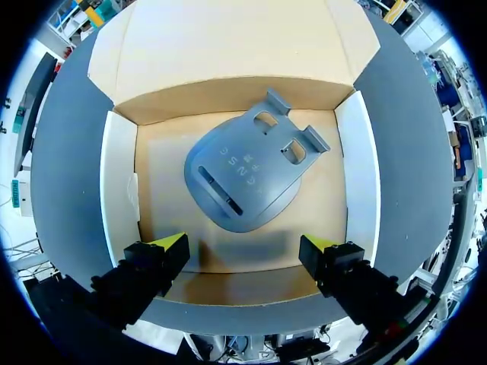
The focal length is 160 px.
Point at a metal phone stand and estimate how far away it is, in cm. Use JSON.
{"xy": [247, 171], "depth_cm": 10.0}
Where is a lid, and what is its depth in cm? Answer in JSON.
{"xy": [229, 46], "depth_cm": 7.5}
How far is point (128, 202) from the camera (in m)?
0.114
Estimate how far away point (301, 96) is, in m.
0.105
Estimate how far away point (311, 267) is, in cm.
8.0
